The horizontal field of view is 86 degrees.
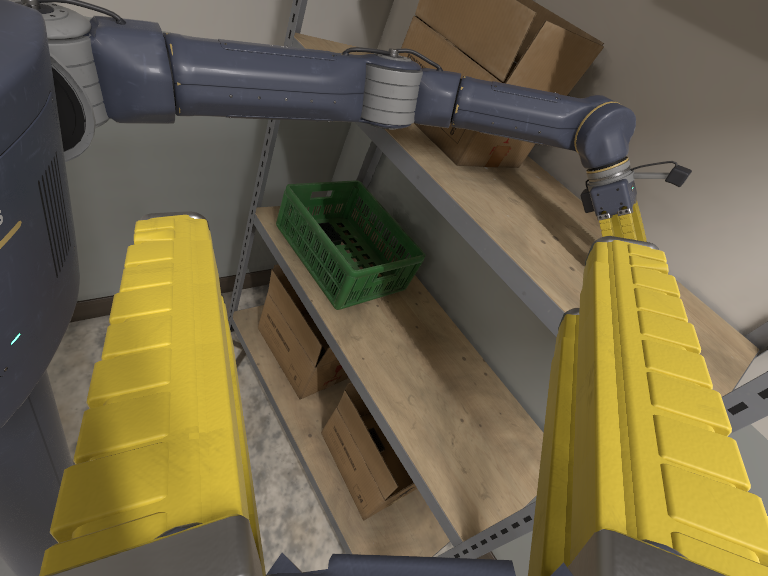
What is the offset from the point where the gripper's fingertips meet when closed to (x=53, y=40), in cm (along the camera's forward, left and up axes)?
(28.9, 35.3, 25.7)

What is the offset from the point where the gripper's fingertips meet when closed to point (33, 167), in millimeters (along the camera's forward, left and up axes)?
(196, 295, 96)

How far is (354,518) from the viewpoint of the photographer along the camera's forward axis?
4.591 feet

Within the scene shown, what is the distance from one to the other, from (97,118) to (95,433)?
1.916 feet

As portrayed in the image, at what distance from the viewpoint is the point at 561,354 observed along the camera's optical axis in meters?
0.13

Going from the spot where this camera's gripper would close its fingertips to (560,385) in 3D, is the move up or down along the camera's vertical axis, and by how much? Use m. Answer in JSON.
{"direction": "down", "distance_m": 0.032}

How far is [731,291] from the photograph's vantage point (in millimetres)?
843

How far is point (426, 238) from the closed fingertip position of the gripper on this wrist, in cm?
133.0

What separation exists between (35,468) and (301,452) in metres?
0.96

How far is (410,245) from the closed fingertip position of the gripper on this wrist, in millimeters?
1208

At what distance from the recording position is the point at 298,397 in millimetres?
1623

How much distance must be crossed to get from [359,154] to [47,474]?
136.8 centimetres

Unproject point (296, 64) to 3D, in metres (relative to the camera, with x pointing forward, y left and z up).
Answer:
(0.568, 0.120, 0.307)

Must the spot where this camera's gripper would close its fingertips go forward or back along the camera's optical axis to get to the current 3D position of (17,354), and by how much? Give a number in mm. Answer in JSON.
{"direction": "forward", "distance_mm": 239}

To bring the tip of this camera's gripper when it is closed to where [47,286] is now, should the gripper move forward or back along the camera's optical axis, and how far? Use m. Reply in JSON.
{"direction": "forward", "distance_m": 0.265}

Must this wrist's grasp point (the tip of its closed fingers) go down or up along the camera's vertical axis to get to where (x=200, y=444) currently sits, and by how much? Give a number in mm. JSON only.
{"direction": "down", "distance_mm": 29}

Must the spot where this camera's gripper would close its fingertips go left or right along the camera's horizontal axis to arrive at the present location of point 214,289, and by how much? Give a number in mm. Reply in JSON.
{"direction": "left", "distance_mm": 46}

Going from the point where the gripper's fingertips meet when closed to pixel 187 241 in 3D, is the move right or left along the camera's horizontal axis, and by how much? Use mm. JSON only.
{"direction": "left", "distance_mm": 60}

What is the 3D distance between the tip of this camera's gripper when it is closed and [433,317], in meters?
1.25

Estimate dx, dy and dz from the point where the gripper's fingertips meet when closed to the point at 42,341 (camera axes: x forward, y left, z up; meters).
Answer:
(0.282, 0.359, -0.059)
